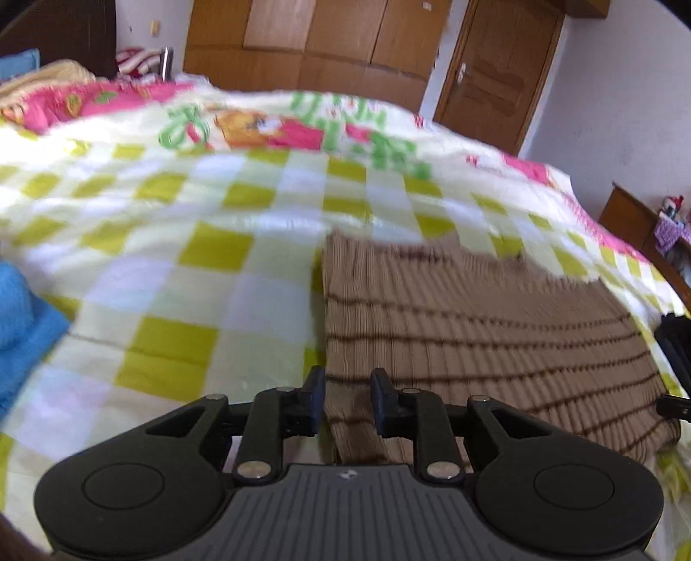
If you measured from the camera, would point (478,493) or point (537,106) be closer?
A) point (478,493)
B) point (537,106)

A

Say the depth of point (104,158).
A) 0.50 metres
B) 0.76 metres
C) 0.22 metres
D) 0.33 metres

D

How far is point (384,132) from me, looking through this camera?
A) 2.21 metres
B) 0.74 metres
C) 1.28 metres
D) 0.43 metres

B

